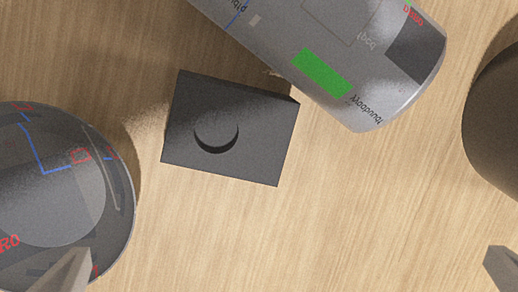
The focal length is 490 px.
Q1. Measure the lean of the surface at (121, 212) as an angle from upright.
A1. 42°

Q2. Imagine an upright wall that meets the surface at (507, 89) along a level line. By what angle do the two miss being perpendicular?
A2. 87°

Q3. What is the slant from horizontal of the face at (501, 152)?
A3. 88°

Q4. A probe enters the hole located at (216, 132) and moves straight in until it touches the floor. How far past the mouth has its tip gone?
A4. 0.8 centimetres

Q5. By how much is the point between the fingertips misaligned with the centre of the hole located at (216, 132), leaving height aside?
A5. 1.2 centimetres

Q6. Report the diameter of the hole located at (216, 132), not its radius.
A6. 2.3 centimetres

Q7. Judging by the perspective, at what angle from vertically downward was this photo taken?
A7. 15°

